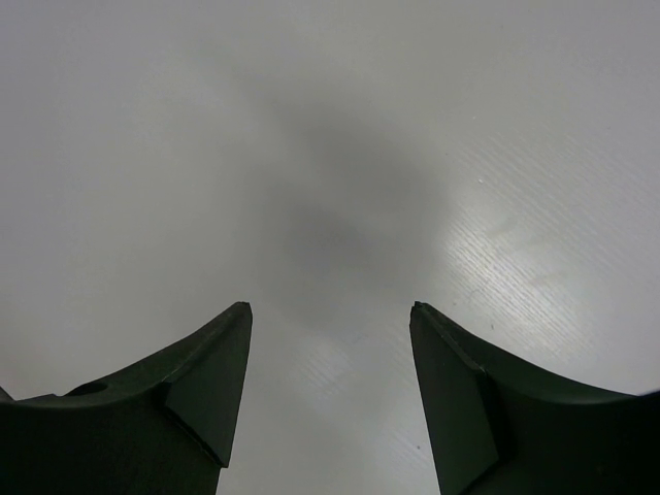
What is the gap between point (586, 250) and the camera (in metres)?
0.27

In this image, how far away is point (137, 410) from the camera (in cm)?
6.3

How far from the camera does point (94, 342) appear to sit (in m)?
0.35

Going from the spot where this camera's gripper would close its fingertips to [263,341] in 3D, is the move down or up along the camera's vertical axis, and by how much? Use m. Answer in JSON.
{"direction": "down", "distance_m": 0.049}

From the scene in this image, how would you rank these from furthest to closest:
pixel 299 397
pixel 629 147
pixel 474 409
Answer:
pixel 299 397
pixel 629 147
pixel 474 409

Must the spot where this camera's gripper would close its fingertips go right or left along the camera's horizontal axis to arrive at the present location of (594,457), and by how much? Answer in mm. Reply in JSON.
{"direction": "right", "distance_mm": 36}

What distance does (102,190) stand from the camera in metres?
0.33

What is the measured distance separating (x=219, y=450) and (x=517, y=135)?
0.26 m

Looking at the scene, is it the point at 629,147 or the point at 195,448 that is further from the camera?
the point at 629,147

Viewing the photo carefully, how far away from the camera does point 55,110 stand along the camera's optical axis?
33.1cm

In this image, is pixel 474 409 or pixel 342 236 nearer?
pixel 474 409

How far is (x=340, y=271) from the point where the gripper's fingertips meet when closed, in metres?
0.15

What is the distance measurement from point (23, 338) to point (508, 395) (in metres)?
0.43

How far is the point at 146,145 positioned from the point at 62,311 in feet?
0.55

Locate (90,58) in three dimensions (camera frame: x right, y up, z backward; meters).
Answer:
(-0.197, 0.155, -0.320)

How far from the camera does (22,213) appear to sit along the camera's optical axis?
1.143ft

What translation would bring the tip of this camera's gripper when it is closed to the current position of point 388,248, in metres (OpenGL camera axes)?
(0.039, 0.025, -0.144)

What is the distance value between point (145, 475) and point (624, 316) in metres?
0.30

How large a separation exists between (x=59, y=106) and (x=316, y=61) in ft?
0.72

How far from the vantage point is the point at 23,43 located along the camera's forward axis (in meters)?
0.33

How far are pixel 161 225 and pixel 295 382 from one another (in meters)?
0.17

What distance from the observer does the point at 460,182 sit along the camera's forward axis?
279 millimetres

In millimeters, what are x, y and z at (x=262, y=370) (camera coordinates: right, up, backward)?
(-60, -94, -322)

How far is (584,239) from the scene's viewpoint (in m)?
0.27

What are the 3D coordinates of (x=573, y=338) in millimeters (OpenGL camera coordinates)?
(162, -59, -276)

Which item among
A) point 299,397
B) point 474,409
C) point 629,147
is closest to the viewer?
point 474,409

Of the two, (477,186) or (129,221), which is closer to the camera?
(477,186)
